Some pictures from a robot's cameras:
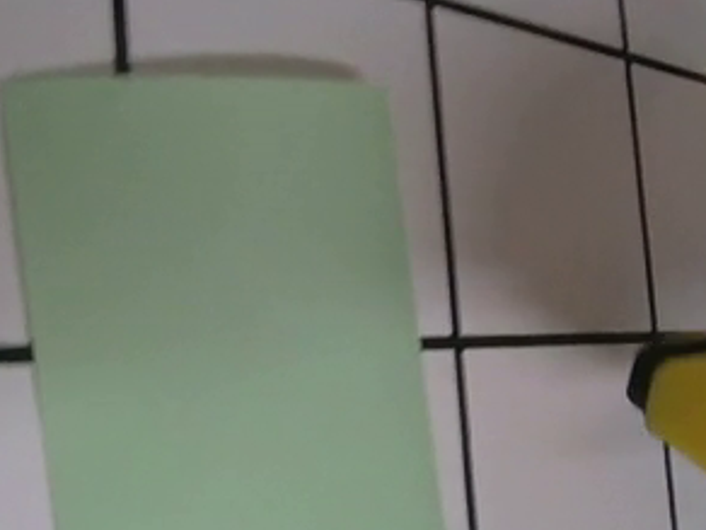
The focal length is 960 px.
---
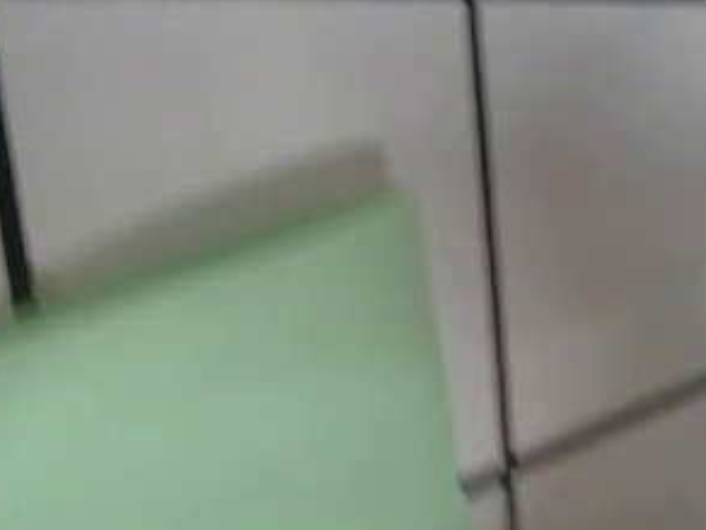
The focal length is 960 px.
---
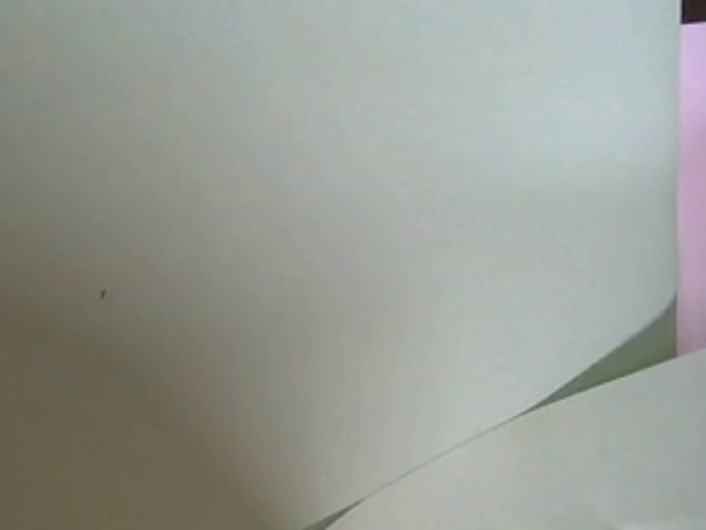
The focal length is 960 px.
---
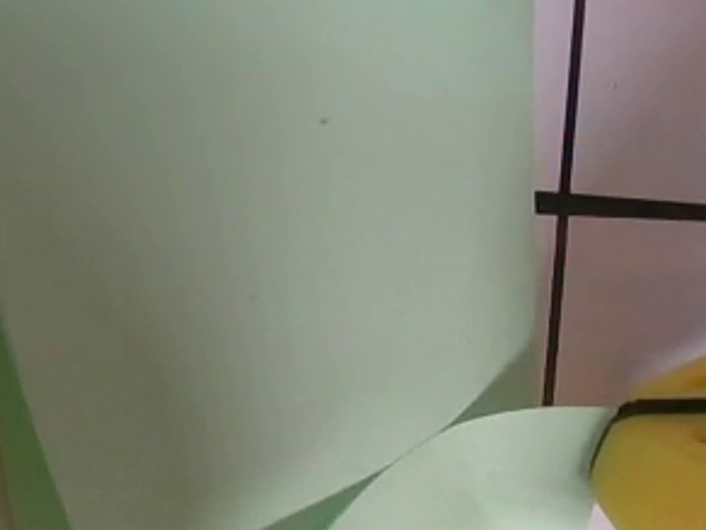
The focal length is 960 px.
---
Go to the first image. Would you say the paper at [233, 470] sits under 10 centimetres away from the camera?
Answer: No.
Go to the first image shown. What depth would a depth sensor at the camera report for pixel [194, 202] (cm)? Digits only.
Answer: 22.0
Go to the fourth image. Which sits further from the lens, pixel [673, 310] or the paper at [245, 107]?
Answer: pixel [673, 310]
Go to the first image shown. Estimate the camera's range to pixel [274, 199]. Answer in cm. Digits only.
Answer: 23.5
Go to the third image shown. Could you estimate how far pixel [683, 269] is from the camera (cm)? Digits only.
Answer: 12.3
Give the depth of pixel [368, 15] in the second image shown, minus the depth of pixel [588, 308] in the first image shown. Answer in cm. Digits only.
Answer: -13.6
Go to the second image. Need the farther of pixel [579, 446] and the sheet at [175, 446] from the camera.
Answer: pixel [579, 446]
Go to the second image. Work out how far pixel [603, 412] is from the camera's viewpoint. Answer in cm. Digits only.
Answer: 22.7
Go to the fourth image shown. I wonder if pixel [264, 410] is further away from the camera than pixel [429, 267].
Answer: No.
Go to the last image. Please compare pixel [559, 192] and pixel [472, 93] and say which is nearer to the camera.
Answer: pixel [472, 93]
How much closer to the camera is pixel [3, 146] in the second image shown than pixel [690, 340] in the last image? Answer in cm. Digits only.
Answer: 9.1
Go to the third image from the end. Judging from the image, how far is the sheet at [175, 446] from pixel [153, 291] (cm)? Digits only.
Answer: 2.5
